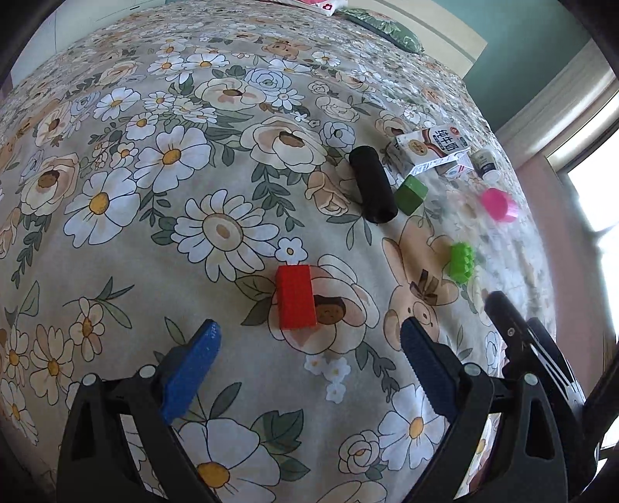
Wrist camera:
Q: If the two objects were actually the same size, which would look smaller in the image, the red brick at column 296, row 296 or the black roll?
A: the black roll
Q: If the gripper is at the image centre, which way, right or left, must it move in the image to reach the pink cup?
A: right
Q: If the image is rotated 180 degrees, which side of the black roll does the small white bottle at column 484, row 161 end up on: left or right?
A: left
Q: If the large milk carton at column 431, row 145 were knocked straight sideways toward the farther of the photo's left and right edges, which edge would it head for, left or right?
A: left
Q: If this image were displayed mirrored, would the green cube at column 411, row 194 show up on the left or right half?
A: left
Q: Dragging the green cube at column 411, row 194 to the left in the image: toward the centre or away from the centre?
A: toward the centre
